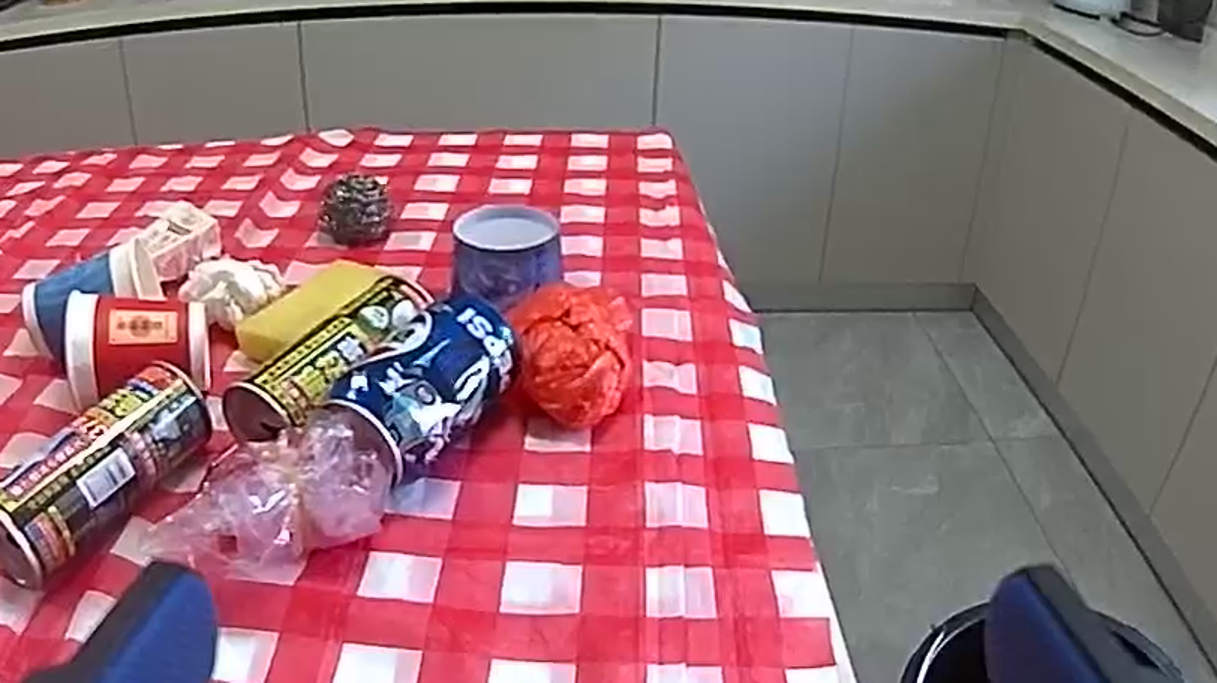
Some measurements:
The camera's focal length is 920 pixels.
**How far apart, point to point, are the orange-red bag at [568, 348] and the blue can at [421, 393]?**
about 9.1 cm

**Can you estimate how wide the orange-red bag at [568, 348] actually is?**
about 6.0 cm

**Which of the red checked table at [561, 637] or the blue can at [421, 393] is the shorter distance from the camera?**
the red checked table

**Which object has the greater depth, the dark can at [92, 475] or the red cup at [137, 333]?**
the red cup

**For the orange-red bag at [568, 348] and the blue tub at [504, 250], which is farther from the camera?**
the blue tub

